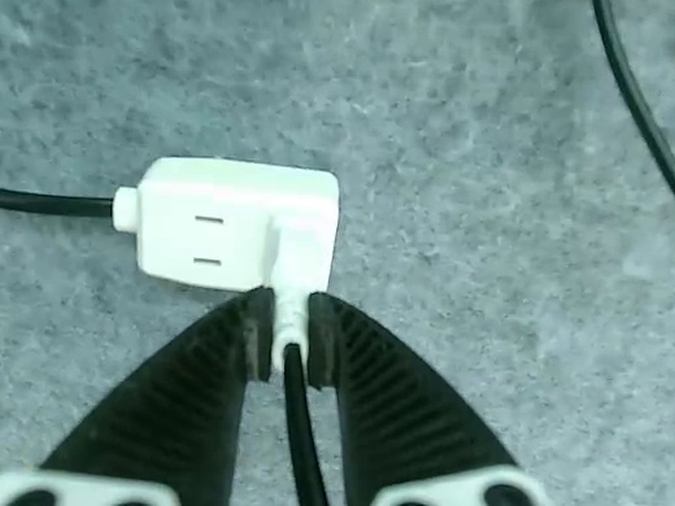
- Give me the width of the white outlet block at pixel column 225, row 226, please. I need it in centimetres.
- Around 3.3 centimetres across.
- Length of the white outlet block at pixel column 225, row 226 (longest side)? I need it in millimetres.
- I'd put the white outlet block at pixel column 225, row 226 at 56 millimetres.
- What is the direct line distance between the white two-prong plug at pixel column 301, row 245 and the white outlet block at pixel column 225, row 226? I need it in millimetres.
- About 22 millimetres.
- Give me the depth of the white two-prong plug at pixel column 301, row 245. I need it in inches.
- Maybe 5.2 inches.
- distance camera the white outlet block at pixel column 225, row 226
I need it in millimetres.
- Approximately 141 millimetres.
